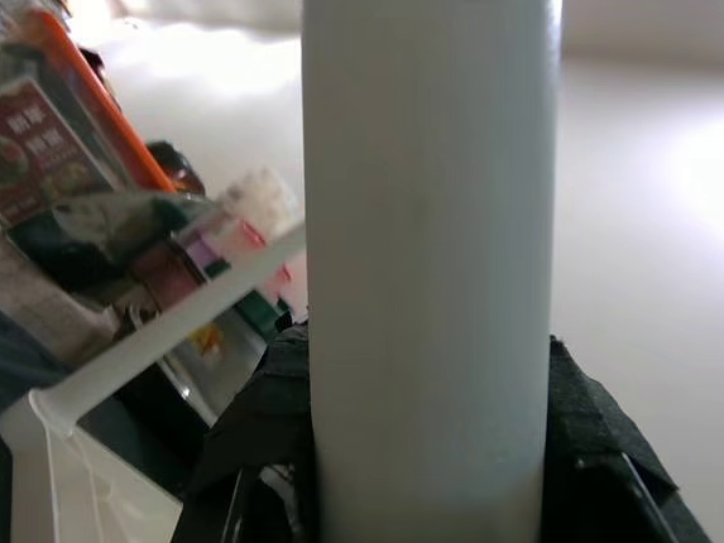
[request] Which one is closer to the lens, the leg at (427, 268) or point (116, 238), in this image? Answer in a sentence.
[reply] The leg at (427, 268) and point (116, 238) differ in depth, and the closer of them is the leg at (427, 268).
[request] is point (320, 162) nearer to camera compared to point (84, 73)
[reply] yep
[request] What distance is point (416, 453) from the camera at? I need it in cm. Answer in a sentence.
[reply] In this image, the depth of point (416, 453) is roughly 5.6 centimetres.
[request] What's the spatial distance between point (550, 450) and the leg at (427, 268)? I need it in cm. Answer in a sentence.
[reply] In the real scene, point (550, 450) and the leg at (427, 268) are separated by 2.8 centimetres, point to point.
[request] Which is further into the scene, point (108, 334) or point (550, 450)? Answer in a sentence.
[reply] Of point (108, 334) and point (550, 450), the one sitting further away is point (108, 334).
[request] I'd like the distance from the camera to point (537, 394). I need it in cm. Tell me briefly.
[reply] The depth of point (537, 394) is 6.0 centimetres.
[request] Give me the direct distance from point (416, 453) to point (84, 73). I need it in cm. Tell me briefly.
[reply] The straight-line distance between point (416, 453) and point (84, 73) is 101.6 centimetres.
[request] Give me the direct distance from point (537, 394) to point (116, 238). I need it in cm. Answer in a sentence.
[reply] The actual distance between point (537, 394) and point (116, 238) is close to 110.1 centimetres.
